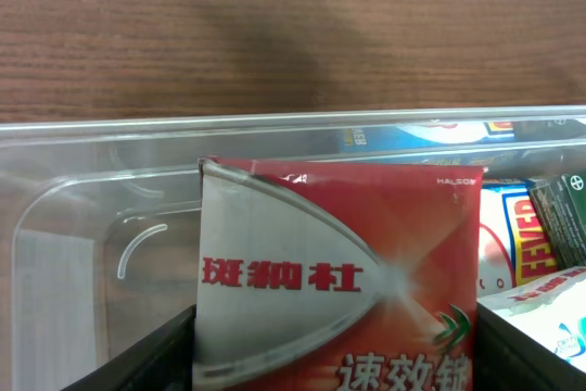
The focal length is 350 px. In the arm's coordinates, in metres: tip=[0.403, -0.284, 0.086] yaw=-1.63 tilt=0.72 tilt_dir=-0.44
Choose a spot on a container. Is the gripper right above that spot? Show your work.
Container: at (45, 238)
Where the gripper would land: (324, 320)
Offset right in the image ≈ -0.104 m
Offset up in the image ≈ 0.027 m
Image right, in the arm's axes = (cos(yaw), sin(yaw)) = (cos(-1.63), sin(-1.63)) = (-0.059, -0.998)
Image up, in the arm's axes = (-sin(yaw), cos(yaw)) = (0.998, -0.059)
Move = offset right × image right + offset up × image up = -0.104 × (-0.059, -0.998) + 0.027 × (0.998, -0.059) = (0.033, 0.102) m
Target = tip + move = (0.403, -0.284) + (0.033, 0.102) = (0.436, -0.182) m
Length of the move = √(0.033² + 0.102²) = 0.107 m
Lined up (within 0.02 m)? 0.107 ≥ 0.02, so no
